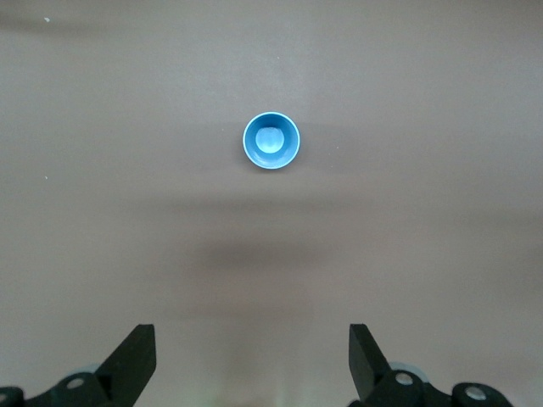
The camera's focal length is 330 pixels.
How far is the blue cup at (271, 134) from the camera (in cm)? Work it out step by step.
True span ≈ 9.0 cm
Endpoints: (271, 112), (271, 169)
Apparent span = 169 − 112 = 57 px
Distance from the camera = focal length × true span / apparent span = 330 × 9.0 / 57 = 52.1 cm
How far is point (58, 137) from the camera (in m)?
0.54
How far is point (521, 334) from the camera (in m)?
0.68
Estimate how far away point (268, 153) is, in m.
0.56
